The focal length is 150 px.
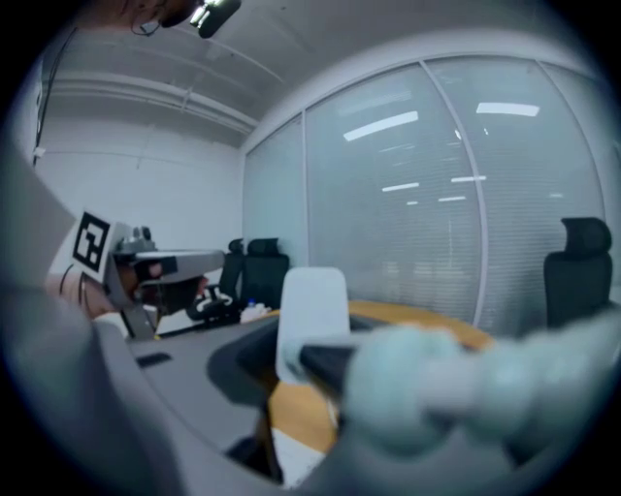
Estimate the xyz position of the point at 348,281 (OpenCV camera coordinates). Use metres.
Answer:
(0.231, 0.240, 0.914)

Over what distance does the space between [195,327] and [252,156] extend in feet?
7.57

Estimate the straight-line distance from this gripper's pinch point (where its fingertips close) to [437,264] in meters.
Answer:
0.80

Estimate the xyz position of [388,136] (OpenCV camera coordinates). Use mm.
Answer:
(458, -659, 707)

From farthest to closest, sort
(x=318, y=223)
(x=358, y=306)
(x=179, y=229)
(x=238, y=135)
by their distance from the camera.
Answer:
(x=238, y=135) → (x=179, y=229) → (x=318, y=223) → (x=358, y=306)

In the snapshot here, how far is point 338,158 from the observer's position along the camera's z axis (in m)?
0.93

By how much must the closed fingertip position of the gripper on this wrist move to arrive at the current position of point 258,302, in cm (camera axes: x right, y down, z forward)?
(-45.8, 44.6, 104.9)

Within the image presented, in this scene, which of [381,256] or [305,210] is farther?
[305,210]

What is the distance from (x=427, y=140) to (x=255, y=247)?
4.891ft

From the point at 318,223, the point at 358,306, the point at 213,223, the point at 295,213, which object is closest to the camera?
the point at 358,306

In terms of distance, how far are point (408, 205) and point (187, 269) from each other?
880 millimetres

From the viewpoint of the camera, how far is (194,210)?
4.811ft

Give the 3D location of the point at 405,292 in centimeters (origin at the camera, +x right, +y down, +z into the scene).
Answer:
(50.2, 26.0, 70.0)

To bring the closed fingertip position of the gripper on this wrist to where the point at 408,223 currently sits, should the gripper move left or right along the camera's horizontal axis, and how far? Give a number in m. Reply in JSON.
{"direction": "right", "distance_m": 0.509}

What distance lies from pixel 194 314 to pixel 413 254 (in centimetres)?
182.0

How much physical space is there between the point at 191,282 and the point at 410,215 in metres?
0.88

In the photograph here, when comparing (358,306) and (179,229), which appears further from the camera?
(179,229)

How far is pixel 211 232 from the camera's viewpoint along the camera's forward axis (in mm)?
1618

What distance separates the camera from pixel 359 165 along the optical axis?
33.10 inches

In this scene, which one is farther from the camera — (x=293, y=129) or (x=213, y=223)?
(x=213, y=223)

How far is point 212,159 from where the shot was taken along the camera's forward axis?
62.38 inches

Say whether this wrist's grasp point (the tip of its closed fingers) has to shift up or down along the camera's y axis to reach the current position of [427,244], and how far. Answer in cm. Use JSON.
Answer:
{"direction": "up", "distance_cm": 5.2}

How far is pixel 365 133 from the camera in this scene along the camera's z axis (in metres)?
0.80

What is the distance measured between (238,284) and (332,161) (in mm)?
1467

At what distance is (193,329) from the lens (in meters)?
1.36

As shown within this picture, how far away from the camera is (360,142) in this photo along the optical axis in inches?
32.43

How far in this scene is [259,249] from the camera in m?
1.29
